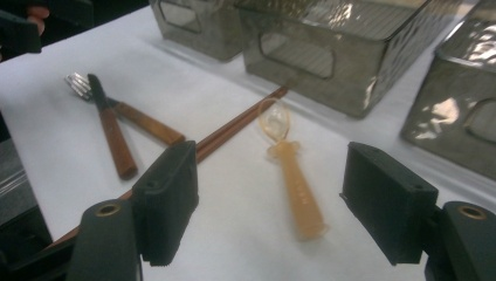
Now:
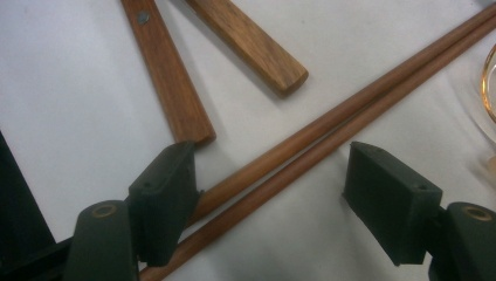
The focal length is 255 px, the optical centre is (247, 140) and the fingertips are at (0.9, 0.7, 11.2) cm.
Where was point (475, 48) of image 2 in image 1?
[263, 112]
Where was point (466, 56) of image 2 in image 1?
[259, 116]
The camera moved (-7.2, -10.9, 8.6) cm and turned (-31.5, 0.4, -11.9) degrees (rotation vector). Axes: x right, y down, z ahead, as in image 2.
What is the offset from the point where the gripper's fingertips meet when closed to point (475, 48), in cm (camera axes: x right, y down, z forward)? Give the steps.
Match in image 1: (263, 112)
Lens distortion: small
Corrected for the turn = (263, 112) rotated by (31.5, -0.4, 11.9) degrees = (289, -51)
Shift in x = 289 - 475 = -186 px
Pixels from centre = 289 - 247 = 42 px
Depth = (focal length * move right - pixels from centre * move ahead) / shift = (255 * (-7.2) - 42 * 8.6) / (-186) = (-1836 - 361.2) / (-186) = -2197.2 / (-186) = 11.8 cm
Right of the camera = (x - centre x) * depth / focal length = (475 - 247) * 11.8 / 255 = 10.6 cm
Down from the camera = (y - centre y) * depth / focal length = (48 - 140) * 11.8 / 255 = -4.3 cm
Offset = (right, down, depth) - fingertips = (10.6, -4.3, 11.8) - (0.9, 0.7, 11.2) = (9.7, -5.0, 0.6) cm
Is that point where the fingertips would close? no
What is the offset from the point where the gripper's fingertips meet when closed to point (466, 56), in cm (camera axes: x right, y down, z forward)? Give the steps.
Match in image 1: (259, 116)
Lens distortion: small
Corrected for the turn = (259, 116) rotated by (31.5, -0.4, 11.9) degrees = (283, -46)
Shift in x = 283 - 466 = -183 px
Pixels from centre = 283 - 247 = 36 px
Depth = (focal length * move right - pixels from centre * move ahead) / shift = (255 * (-7.2) - 36 * 8.6) / (-183) = (-1836 - 309.6) / (-183) = -2145.6 / (-183) = 11.7 cm
Right of the camera = (x - centre x) * depth / focal length = (466 - 247) * 11.7 / 255 = 10.0 cm
Down from the camera = (y - centre y) * depth / focal length = (56 - 140) * 11.7 / 255 = -3.9 cm
Offset = (right, down, depth) - fingertips = (10.0, -3.9, 11.7) - (0.9, 0.7, 11.2) = (9.1, -4.6, 0.5) cm
Is that point where the fingertips would close? no
